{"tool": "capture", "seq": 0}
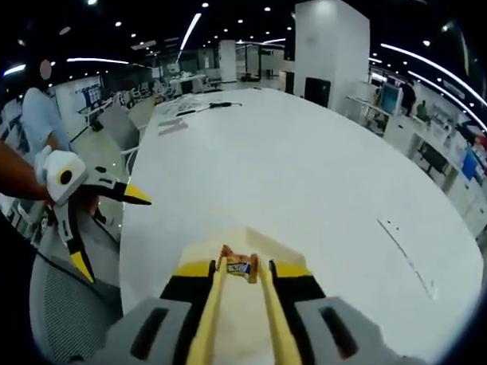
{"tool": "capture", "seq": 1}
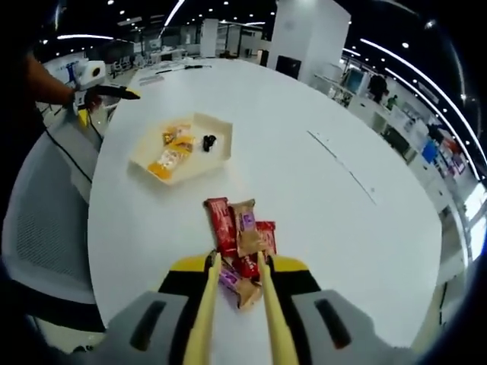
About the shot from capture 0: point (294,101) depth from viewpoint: 112.9 centimetres
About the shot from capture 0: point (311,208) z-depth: 34.9 centimetres
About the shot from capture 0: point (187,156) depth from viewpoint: 52.8 centimetres
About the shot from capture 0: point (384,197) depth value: 36.2 centimetres
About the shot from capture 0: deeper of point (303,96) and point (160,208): point (303,96)
